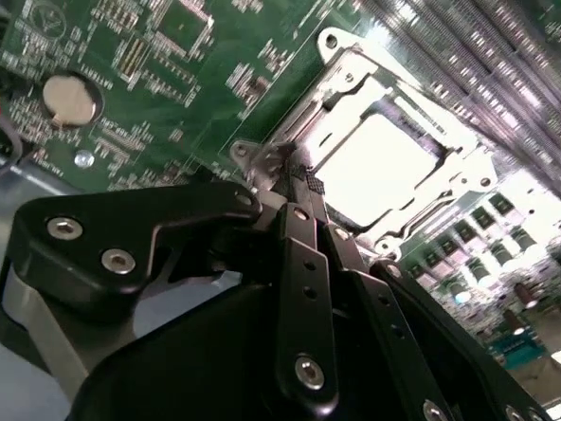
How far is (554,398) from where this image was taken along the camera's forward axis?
0.205 meters

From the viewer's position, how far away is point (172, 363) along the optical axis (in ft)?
0.207

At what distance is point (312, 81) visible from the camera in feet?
0.475

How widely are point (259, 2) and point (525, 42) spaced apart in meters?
0.097

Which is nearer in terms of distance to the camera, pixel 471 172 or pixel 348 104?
pixel 348 104

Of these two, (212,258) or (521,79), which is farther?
(521,79)

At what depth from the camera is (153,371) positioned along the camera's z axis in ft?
0.198

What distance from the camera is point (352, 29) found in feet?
0.441

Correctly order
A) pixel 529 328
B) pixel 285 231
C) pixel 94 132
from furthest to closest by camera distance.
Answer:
pixel 529 328
pixel 94 132
pixel 285 231

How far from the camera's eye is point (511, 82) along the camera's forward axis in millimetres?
144

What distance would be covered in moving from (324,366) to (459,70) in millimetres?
124

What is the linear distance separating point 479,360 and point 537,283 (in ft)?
0.476

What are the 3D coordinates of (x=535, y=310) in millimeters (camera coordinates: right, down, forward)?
(143, 56, 212)

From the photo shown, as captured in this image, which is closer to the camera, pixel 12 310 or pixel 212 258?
pixel 12 310

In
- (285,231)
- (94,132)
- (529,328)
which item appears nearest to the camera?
(285,231)

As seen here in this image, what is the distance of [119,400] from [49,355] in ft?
0.083

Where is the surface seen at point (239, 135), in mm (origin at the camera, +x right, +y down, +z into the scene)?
(-17, -32, 157)

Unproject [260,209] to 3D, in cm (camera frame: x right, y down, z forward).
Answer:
(-0.6, 0.0, 11.6)

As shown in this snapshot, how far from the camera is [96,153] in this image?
16.1cm

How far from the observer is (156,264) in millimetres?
94

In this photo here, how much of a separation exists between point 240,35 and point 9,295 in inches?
4.31

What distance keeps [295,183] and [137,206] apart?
0.070m

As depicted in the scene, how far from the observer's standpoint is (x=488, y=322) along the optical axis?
0.223 m
